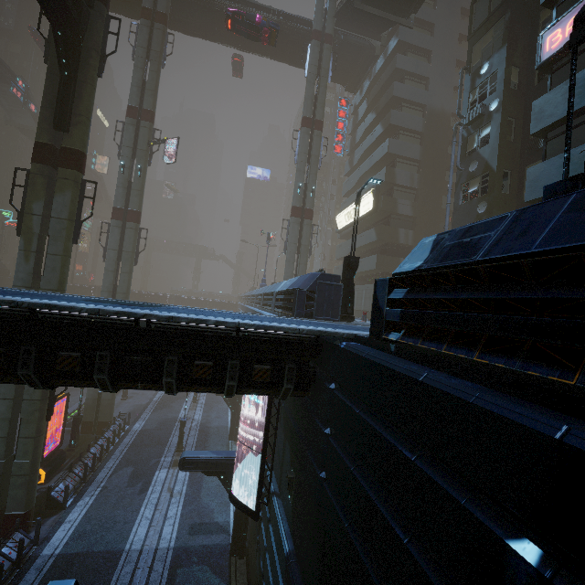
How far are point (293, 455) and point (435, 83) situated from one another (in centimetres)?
3838

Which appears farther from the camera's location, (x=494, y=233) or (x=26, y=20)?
(x=26, y=20)

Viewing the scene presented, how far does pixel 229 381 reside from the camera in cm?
659

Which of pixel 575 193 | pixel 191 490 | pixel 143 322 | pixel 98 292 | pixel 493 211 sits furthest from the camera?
pixel 98 292

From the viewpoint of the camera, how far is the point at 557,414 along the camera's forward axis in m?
2.36

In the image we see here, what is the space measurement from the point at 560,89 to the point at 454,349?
48.9ft

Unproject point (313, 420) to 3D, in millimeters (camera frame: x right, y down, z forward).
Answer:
(514, 3053, 7004)

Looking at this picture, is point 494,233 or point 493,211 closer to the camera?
point 494,233

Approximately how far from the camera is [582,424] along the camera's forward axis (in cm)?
216

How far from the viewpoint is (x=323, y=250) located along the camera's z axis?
5641 cm

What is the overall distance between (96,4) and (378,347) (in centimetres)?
2217

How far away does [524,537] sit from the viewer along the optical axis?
2268mm

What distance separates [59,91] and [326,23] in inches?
1083

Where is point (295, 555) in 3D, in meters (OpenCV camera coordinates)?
(0.09, 7.05, 7.85)

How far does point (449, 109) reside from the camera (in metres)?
31.4

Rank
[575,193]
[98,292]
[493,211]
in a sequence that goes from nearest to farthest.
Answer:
[575,193], [493,211], [98,292]

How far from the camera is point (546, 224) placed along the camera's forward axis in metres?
3.07

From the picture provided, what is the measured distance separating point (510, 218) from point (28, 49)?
318 feet

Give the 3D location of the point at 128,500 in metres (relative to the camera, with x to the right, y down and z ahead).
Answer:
(-9.75, 12.35, 17.38)

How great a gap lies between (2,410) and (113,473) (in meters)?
8.86

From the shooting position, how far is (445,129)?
31281mm

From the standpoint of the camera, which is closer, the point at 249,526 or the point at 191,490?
the point at 249,526

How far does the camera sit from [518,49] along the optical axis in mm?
16578
